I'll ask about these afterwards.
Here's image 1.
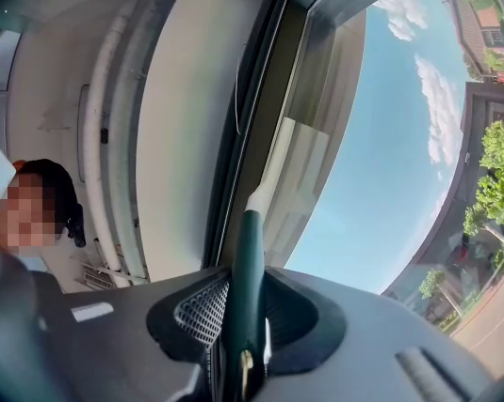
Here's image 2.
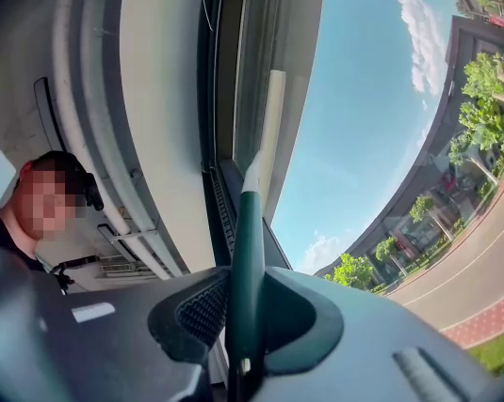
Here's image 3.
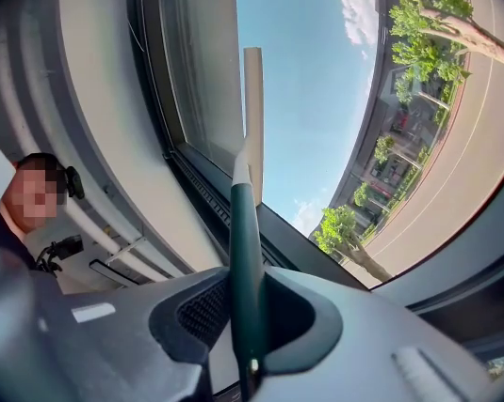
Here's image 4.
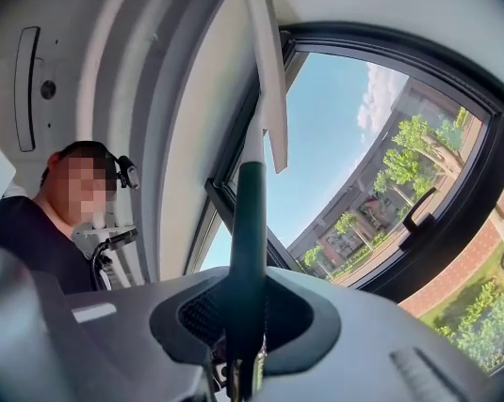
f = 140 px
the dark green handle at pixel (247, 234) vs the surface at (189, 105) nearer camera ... The dark green handle at pixel (247, 234)
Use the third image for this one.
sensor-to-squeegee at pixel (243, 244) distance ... 10.5 cm
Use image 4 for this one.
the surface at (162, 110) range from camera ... 58.3 cm
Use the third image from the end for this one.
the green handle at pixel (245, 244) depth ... 10.6 cm
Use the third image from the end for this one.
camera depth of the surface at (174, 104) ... 37.1 cm
